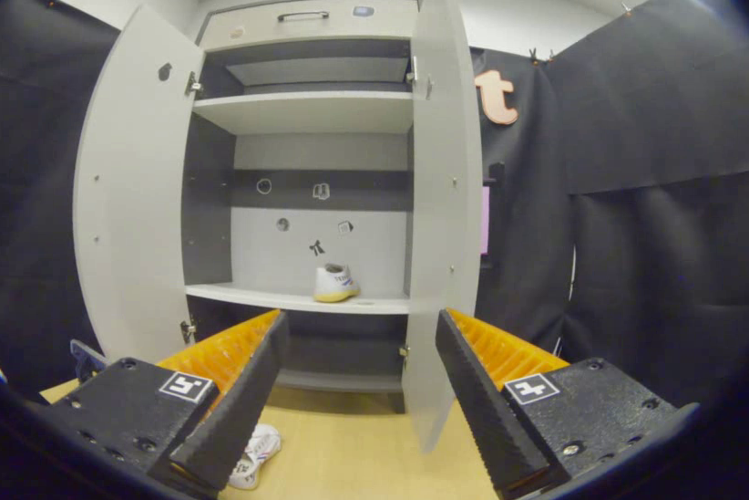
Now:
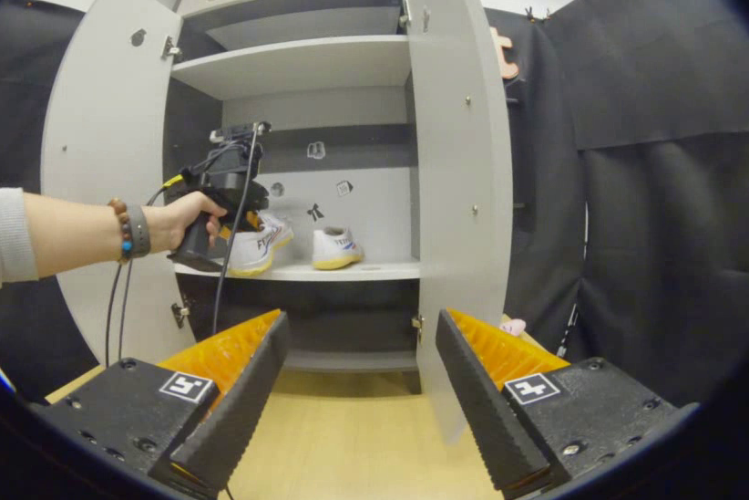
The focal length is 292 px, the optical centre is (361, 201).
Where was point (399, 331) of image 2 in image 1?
[387, 358]
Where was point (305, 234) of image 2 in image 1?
[308, 269]
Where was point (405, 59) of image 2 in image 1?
[409, 113]
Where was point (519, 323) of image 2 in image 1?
hidden
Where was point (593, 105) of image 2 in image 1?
[587, 150]
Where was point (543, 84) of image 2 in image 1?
[541, 128]
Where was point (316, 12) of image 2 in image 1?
[331, 59]
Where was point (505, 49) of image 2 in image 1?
[506, 94]
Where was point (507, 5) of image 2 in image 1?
[514, 46]
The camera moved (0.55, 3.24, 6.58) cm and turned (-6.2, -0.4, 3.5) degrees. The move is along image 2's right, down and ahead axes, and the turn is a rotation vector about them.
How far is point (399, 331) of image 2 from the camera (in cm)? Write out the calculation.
Same point in image 1: (387, 358)
Lens distortion: too large to triangulate
Estimated depth ≈ 56.5 cm
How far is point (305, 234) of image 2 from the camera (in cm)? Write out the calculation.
Same point in image 1: (308, 269)
Lens distortion: too large to triangulate
Estimated depth ≈ 74.2 cm
